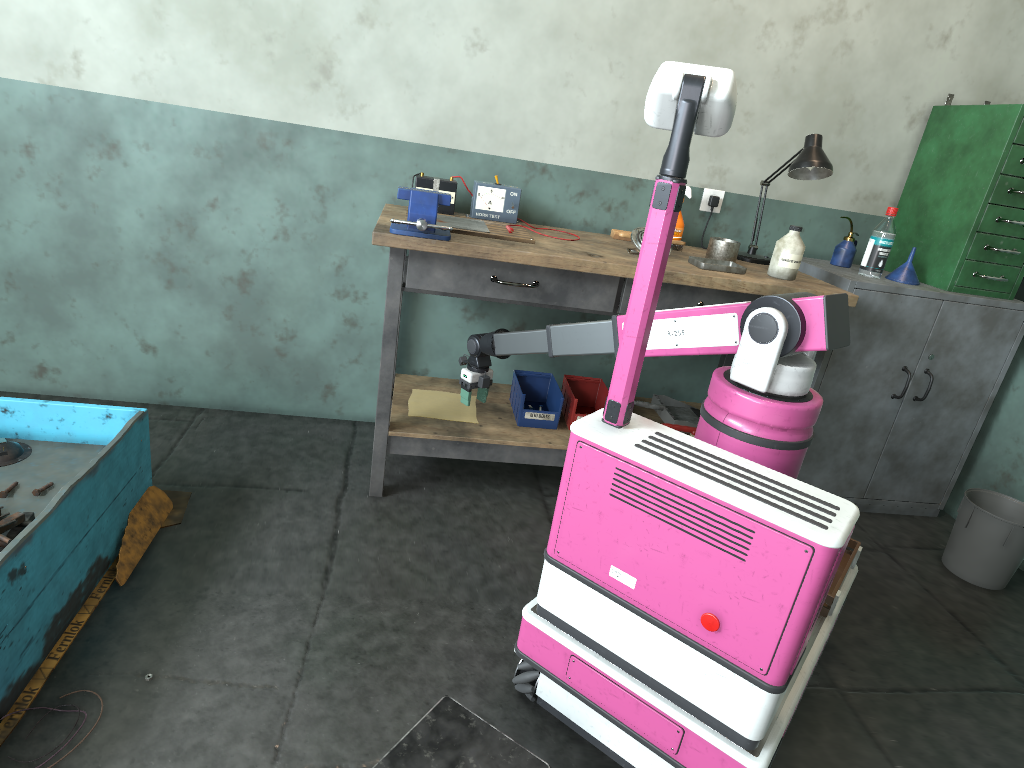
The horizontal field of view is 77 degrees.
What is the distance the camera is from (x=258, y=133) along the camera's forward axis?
2202mm

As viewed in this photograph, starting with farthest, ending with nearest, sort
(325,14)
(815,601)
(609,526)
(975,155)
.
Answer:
(975,155) > (325,14) > (609,526) > (815,601)

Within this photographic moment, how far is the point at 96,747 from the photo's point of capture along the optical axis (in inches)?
48.09

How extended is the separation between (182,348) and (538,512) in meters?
1.48

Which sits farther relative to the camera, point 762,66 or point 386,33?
point 762,66

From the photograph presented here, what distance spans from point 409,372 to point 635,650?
1608 millimetres

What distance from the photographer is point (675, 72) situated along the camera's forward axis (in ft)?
3.46

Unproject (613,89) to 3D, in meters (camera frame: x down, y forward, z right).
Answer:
(-1.042, 2.287, 0.359)

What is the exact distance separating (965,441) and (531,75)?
214.3 cm

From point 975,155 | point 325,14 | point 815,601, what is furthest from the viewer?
point 975,155

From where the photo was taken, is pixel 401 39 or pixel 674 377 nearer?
pixel 401 39

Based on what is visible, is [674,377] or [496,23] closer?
[496,23]

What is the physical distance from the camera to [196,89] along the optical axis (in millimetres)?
2130

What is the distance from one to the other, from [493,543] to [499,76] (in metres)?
1.57

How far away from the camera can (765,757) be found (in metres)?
1.13

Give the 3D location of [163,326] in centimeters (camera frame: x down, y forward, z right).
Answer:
(-21.4, 240.9, -129.8)

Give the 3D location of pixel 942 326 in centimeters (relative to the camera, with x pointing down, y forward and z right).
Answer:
(-20.4, 229.8, 153.0)

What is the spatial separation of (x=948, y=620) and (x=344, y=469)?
2013 mm

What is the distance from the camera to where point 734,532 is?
105.8cm

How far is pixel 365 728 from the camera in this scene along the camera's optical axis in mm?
1346

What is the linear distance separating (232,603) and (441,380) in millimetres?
1161

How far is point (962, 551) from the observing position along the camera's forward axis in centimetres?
222.4

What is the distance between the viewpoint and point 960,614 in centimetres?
204.3
